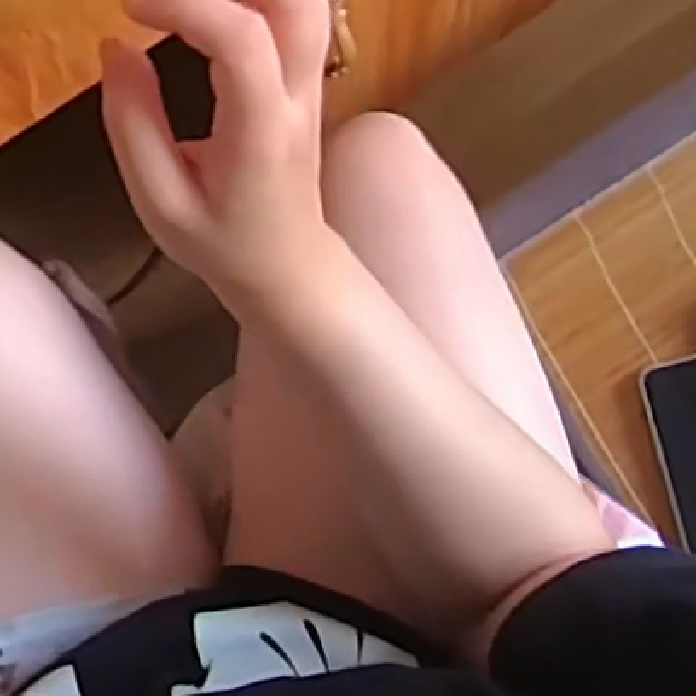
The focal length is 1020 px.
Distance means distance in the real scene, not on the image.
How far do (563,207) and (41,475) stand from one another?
1.267 ft

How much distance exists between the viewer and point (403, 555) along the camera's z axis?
49.7 cm

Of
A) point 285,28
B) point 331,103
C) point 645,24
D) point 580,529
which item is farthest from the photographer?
point 645,24

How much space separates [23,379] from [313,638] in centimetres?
21.6

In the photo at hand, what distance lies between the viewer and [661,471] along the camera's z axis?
0.716 m

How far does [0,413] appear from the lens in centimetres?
56.9

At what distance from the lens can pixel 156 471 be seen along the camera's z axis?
2.016 feet

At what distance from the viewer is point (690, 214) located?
2.357ft

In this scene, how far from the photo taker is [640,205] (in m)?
0.712

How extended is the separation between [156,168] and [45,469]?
0.261m

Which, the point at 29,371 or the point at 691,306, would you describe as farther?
the point at 691,306

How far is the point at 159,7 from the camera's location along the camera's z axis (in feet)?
1.101

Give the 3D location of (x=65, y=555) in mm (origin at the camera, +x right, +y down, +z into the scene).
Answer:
(-151, 111, 569)

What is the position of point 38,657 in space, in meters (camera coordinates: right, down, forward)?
(-0.161, 0.161, 0.554)

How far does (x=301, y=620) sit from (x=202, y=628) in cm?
4.8

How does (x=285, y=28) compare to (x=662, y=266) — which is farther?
(x=662, y=266)

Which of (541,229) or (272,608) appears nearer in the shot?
(272,608)

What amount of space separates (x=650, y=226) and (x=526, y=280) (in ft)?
0.320

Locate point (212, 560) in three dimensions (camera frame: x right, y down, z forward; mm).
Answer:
(-81, 128, 631)

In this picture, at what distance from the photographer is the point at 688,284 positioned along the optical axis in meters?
0.726

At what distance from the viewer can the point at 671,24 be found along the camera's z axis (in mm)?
1269

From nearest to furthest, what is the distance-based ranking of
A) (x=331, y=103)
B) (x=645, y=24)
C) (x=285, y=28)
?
(x=285, y=28), (x=331, y=103), (x=645, y=24)
